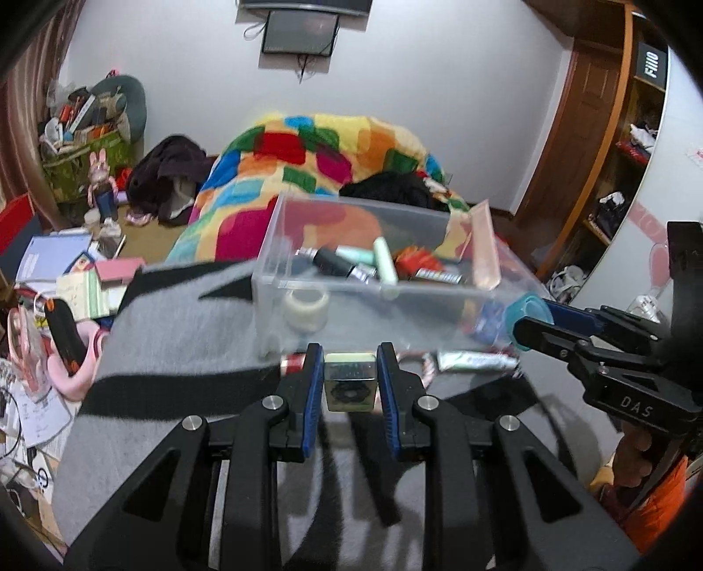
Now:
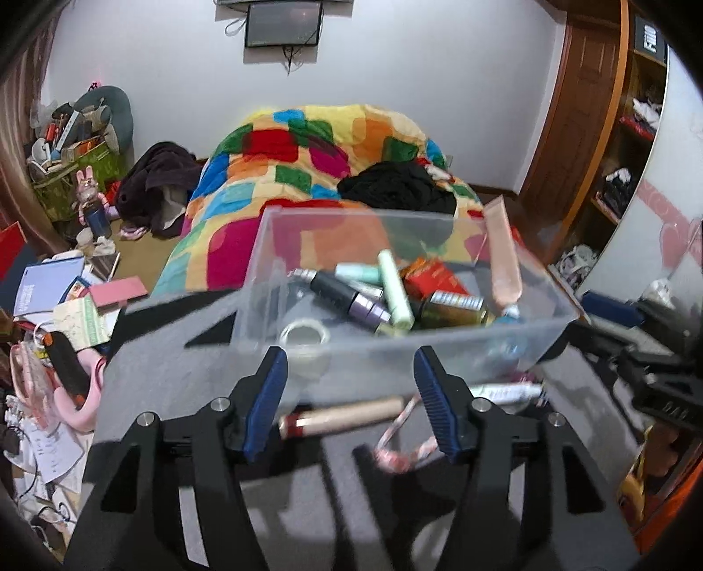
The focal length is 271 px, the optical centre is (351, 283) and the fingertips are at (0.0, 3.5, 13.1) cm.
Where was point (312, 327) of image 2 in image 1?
[313, 290]
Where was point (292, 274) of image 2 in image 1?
[298, 251]
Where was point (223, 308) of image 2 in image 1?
[235, 272]
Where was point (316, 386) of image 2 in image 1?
[314, 336]
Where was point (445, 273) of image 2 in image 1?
[432, 260]
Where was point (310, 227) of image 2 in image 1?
[315, 215]
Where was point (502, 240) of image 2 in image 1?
[485, 235]
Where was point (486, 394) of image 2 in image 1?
[463, 359]
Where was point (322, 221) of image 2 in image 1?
[327, 210]
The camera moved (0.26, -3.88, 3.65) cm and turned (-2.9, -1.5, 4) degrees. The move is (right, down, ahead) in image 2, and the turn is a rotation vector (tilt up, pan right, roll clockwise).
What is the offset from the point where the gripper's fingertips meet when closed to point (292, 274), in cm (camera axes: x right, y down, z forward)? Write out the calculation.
Match in image 1: (298, 251)
Lens distortion: small
With the camera's turn undone = (298, 251) rotated by (2.9, 1.5, -4) degrees = (302, 241)
Parallax in y = 241 - 274 = -33 px
Pixels from centre = 241 - 283 = -42 px
Depth = (focal length * move down - pixels from centre * move ahead) / parallax = (271 * (-3.88) - (-42) * 3.65) / (-33) = (-1051.48 - (-153.3)) / (-33) = -898.18 / (-33) = 27.2 cm
Right of the camera ≈ -6.1 cm
Down from the camera ≈ -0.9 cm
Offset = (right, down, depth) - fingertips = (-6.1, -0.9, 27.2) - (0.0, 3.5, 13.1) = (-6.1, -4.4, 14.1) cm
Between the fingers? no
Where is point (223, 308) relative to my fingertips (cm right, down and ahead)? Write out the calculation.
Match in image 1: (235, 272)
Lens distortion: small
With the camera's turn undone = (235, 272) rotated by (2.9, 1.5, -4) degrees = (242, 266)
Parallax in y = 266 - 308 = -42 px
Pixels from centre = 266 - 283 = -17 px
Depth = (focal length * move down - pixels from centre * move ahead) / parallax = (271 * (-3.88) - (-17) * 3.65) / (-42) = (-1051.48 - (-62.05)) / (-42) = -989.43 / (-42) = 23.6 cm
Right of the camera ≈ -12.2 cm
Down from the camera ≈ 2.4 cm
Offset = (right, down, depth) - fingertips = (-12.2, 2.4, 23.6) - (0.0, 3.5, 13.1) = (-12.2, -1.1, 10.5) cm
Between the fingers? no
